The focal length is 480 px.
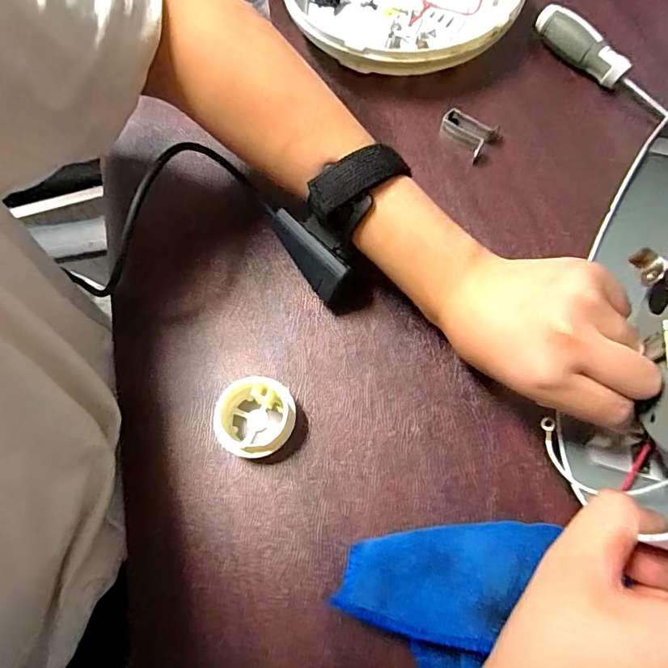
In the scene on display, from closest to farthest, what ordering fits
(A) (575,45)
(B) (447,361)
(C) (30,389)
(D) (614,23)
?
(C) (30,389)
(B) (447,361)
(A) (575,45)
(D) (614,23)

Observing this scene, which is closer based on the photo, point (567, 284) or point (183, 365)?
point (567, 284)

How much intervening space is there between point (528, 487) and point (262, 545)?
15.8cm

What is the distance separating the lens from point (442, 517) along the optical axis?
0.910 feet

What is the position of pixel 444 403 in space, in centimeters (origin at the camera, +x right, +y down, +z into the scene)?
(7.0, 4.4, 30.4)

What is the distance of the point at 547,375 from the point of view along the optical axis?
22.6 centimetres

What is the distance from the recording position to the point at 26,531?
0.22 metres

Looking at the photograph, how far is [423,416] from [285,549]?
0.11 meters

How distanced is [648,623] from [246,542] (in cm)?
19.6

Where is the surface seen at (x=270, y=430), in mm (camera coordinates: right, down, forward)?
(-39, 60, 298)

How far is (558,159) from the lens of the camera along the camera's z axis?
382 millimetres

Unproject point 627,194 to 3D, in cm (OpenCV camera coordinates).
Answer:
(17.6, -8.4, 28.9)

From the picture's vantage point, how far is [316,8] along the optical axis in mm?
449

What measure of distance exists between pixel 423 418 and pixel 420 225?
0.387 feet

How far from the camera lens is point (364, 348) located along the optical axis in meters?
0.32

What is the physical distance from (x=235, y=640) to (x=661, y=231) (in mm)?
336

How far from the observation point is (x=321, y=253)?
0.31 meters

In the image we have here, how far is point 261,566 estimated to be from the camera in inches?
10.66

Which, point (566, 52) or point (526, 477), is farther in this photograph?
point (566, 52)

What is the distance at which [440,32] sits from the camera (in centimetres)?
42.5

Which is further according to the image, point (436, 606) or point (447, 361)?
point (447, 361)

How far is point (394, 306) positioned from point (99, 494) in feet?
0.70

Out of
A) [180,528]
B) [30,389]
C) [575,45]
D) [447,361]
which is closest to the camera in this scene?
[30,389]
